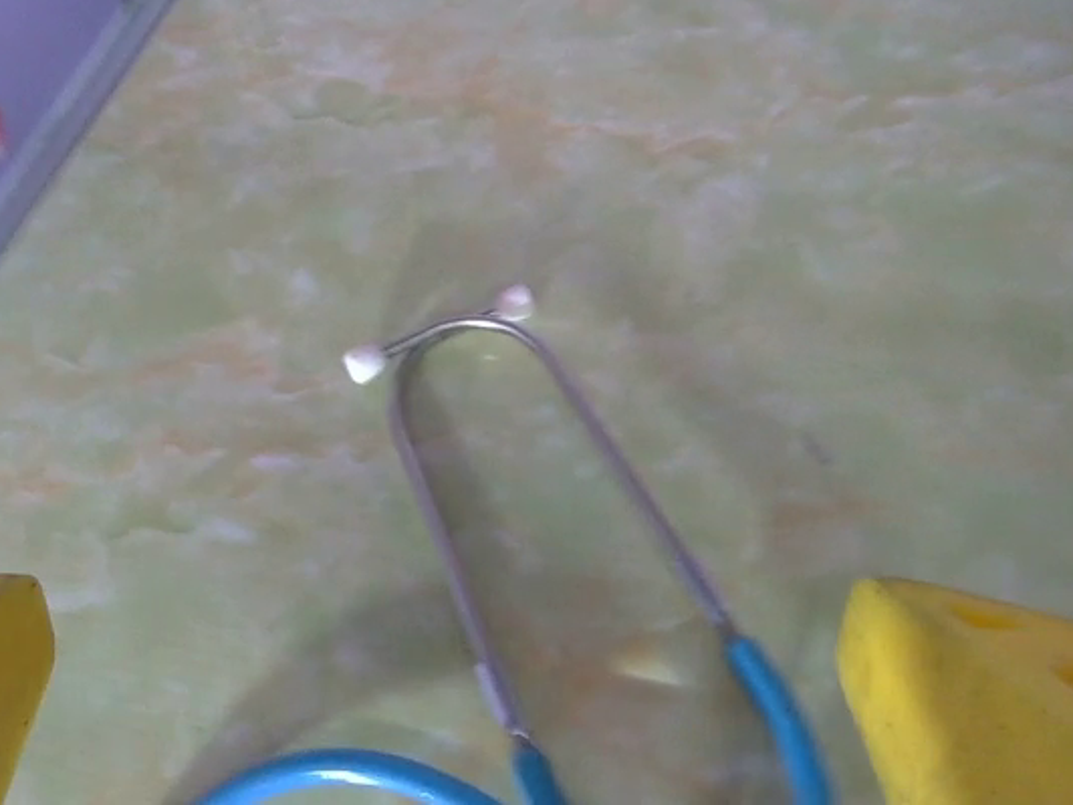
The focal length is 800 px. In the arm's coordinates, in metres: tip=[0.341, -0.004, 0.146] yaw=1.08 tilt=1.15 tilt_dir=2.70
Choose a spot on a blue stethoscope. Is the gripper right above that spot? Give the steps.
Blue stethoscope: at (757, 676)
Going straight down, the gripper lands at: (497, 741)
Gap right in the picture ≈ 0.062 m
Gap up in the picture ≈ 0.012 m
Picture right, in the arm's axes = (cos(yaw), sin(yaw)) = (cos(1.08), sin(1.08)) = (0.471, 0.882)
Picture up, in the arm's axes = (-sin(yaw), cos(yaw)) = (-0.882, 0.471)
Move = gap right × picture right + gap up × picture up = 0.062 × (0.471, 0.882) + 0.012 × (-0.882, 0.471) = (0.019, 0.060) m
New position = tip + move = (0.341, -0.004) + (0.019, 0.060) = (0.360, 0.056) m
Length of the move = √(0.019² + 0.060²) = 0.063 m
Lined up (within 0.02 m)? 0.063 ≥ 0.02, so no
